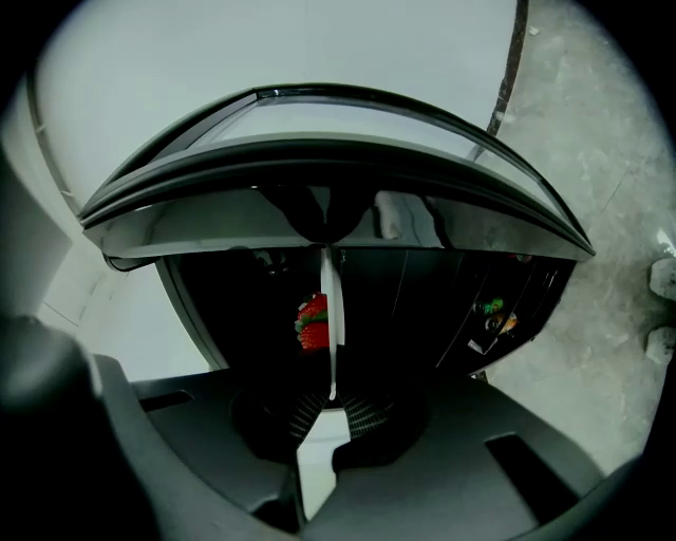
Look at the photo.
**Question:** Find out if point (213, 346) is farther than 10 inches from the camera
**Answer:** no

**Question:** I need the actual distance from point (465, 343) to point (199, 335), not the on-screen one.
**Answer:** roughly 57.5 centimeters

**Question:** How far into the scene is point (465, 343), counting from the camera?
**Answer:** roughly 35.5 centimeters

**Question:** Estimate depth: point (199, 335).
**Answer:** roughly 14.0 centimeters

